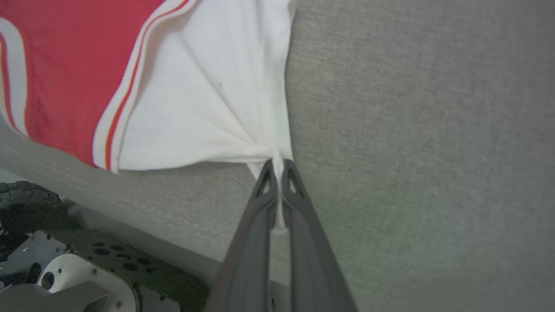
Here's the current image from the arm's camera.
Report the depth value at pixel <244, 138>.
13.0 cm.

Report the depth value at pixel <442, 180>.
12.2 cm.

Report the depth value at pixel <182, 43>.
13.6 cm.

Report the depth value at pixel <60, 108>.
14.6 cm.

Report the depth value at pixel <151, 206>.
14.9 cm.

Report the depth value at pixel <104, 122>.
14.2 cm.

